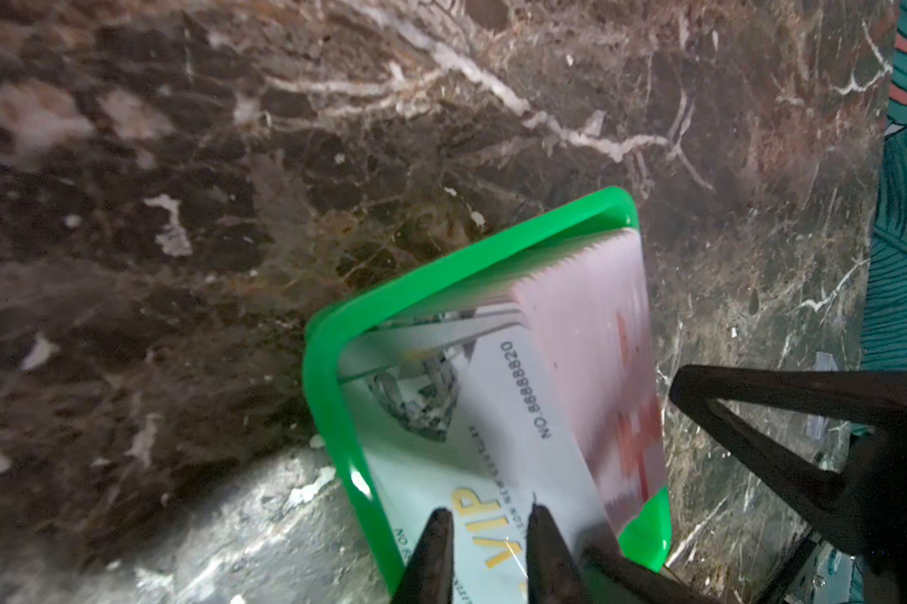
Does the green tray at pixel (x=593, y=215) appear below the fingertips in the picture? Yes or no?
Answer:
No.
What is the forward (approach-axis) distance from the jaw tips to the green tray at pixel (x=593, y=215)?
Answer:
4.5 centimeters.
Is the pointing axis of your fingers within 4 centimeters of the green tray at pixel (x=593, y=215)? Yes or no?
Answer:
No.
